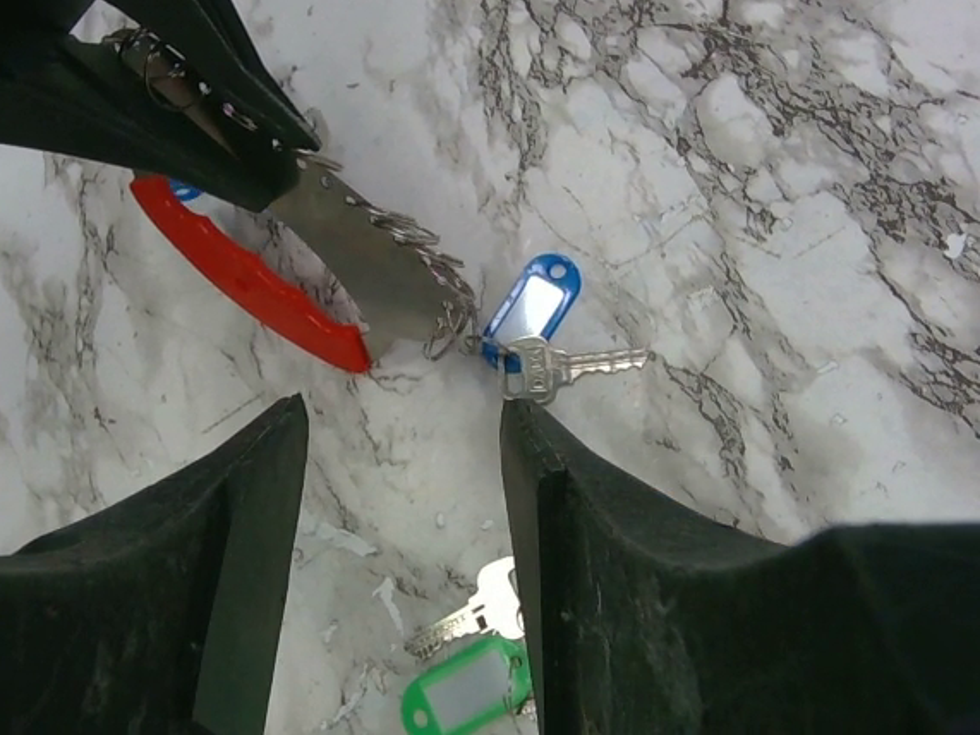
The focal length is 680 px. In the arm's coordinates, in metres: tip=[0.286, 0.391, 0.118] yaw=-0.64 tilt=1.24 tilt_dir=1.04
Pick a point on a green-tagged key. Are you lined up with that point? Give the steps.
Green-tagged key: pixel (483, 684)
Going straight down, the gripper lands at: (495, 469)
Gap right in the picture ≈ -0.007 m
Gap up in the picture ≈ -0.069 m
Picture right, in the arm's axes = (cos(yaw), sin(yaw)) = (cos(-0.64), sin(-0.64)) = (0.802, -0.597)
Picture up, in the arm's axes = (-sin(yaw), cos(yaw)) = (0.597, 0.802)
Move = gap right · picture right + gap up · picture up = -0.007 · (0.802, -0.597) + (-0.069) · (0.597, 0.802) = (-0.047, -0.051) m
Target = tip + move = (0.286, 0.391) + (-0.047, -0.051) = (0.239, 0.340) m
Length of the move = √((-0.047)² + (-0.051)²) = 0.069 m
Lined up (within 0.02 m)? 0.069 ≥ 0.02, so no
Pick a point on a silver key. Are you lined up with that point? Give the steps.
Silver key: pixel (493, 610)
Going straight down, the gripper lands at: (495, 469)
Gap right in the picture ≈ -0.003 m
Gap up in the picture ≈ -0.047 m
Picture right, in the arm's axes = (cos(yaw), sin(yaw)) = (cos(-0.64), sin(-0.64)) = (0.802, -0.597)
Picture up, in the arm's axes = (-sin(yaw), cos(yaw)) = (0.597, 0.802)
Move = gap right · picture right + gap up · picture up = -0.003 · (0.802, -0.597) + (-0.047) · (0.597, 0.802) = (-0.030, -0.036) m
Target = tip + move = (0.286, 0.391) + (-0.030, -0.036) = (0.256, 0.355) m
Length of the move = √((-0.030)² + (-0.036)²) = 0.047 m
Lined up (within 0.02 m)? 0.047 ≥ 0.02, so no
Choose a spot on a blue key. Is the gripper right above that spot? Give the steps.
Blue key: pixel (543, 296)
Going straight down, the gripper lands at: (495, 469)
Gap right in the picture ≈ 0.021 m
Gap up in the picture ≈ 0.062 m
Picture right, in the arm's axes = (cos(yaw), sin(yaw)) = (cos(-0.64), sin(-0.64)) = (0.802, -0.597)
Picture up, in the arm's axes = (-sin(yaw), cos(yaw)) = (0.597, 0.802)
Move = gap right · picture right + gap up · picture up = 0.021 · (0.802, -0.597) + 0.062 · (0.597, 0.802) = (0.054, 0.037) m
Target = tip + move = (0.286, 0.391) + (0.054, 0.037) = (0.340, 0.428) m
Length of the move = √(0.054² + 0.037²) = 0.065 m
Lined up (within 0.02 m)? 0.065 ≥ 0.02, so no
